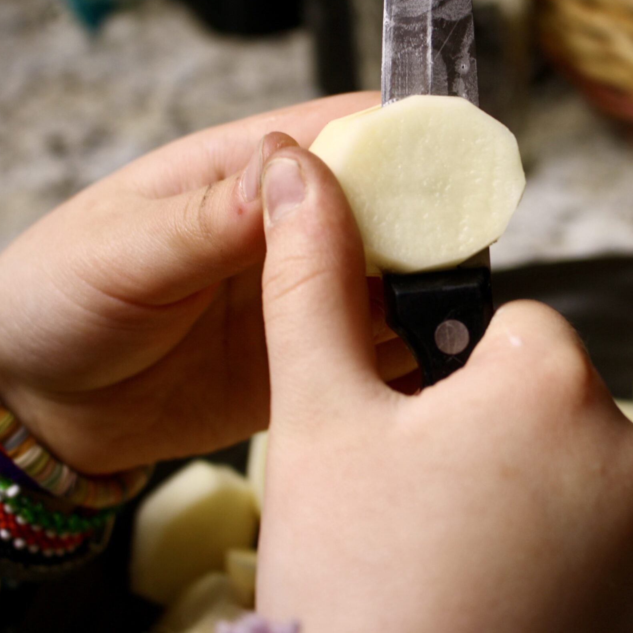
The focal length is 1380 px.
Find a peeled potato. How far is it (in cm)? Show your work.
Position in the image: (424, 179)
Endpoints: (312, 150), (516, 204)
Size in the image = sqrt((516 - 312)^2 + (204 - 150)^2) = 211 px
Real size: about 4.7 cm
Depth = focal length * real size / size in the image = 1380 * 4.7 / 211 = 30.7 cm
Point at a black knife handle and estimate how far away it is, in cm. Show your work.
Position in the image: (440, 316)
Endpoints: (422, 384), (455, 268)
Size in the image = sqrt((455 - 422)^2 + (384 - 268)^2) = 121 px
Real size: about 2.7 cm
Depth = focal length * real size / size in the image = 1380 * 2.7 / 121 = 30.8 cm
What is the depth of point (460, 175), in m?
0.310
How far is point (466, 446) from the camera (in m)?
0.278
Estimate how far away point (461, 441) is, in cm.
27.9
